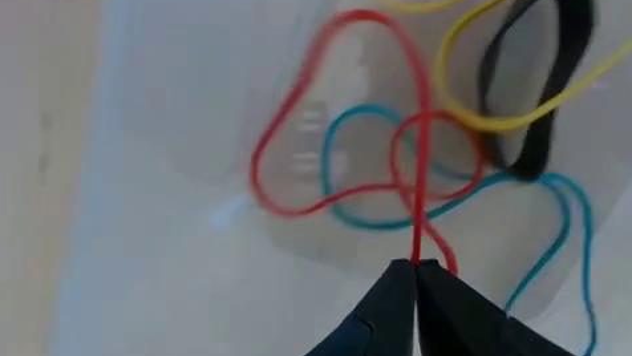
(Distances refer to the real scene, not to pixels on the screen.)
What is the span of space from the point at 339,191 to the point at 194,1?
0.073 m

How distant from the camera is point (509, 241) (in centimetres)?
14.0

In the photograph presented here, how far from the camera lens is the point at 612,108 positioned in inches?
4.91

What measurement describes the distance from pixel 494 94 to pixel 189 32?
95 mm

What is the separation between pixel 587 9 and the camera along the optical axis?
10.3 cm

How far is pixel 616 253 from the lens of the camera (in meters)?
0.137

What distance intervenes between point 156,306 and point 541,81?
0.158m

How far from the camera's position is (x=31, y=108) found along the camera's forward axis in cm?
15.4

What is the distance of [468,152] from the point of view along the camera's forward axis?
13.3 centimetres

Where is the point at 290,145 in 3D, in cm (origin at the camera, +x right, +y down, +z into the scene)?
(-0.8, -1.0, 14.3)

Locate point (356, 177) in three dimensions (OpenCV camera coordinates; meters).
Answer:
(0.014, 0.000, 0.142)

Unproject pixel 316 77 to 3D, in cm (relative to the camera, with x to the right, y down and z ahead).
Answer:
(0.1, -3.1, 13.5)

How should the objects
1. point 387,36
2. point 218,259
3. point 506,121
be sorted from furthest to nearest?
1. point 218,259
2. point 387,36
3. point 506,121

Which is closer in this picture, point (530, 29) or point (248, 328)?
point (530, 29)

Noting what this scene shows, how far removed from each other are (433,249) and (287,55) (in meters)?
0.080

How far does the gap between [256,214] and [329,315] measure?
0.048 metres

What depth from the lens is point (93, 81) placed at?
0.487 feet

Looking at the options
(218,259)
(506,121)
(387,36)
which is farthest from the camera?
(218,259)

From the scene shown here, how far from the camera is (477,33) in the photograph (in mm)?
123

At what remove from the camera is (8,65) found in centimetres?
15.1

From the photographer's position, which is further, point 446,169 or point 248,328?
point 248,328

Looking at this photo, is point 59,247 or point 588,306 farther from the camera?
point 59,247
